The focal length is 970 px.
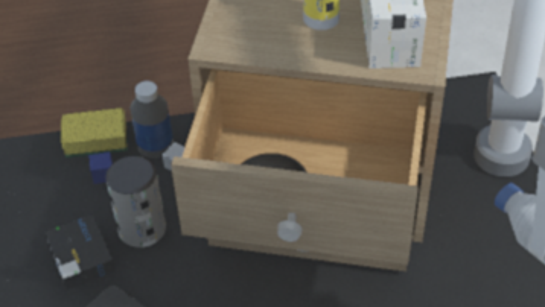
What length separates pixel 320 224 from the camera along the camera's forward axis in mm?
1093

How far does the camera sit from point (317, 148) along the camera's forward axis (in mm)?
1243

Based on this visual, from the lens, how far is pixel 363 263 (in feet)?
4.23

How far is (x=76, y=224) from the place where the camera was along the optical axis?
133.4 cm

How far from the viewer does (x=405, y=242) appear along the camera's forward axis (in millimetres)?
1089

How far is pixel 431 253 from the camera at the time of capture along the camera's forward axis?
4.327 feet

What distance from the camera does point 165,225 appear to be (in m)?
1.35
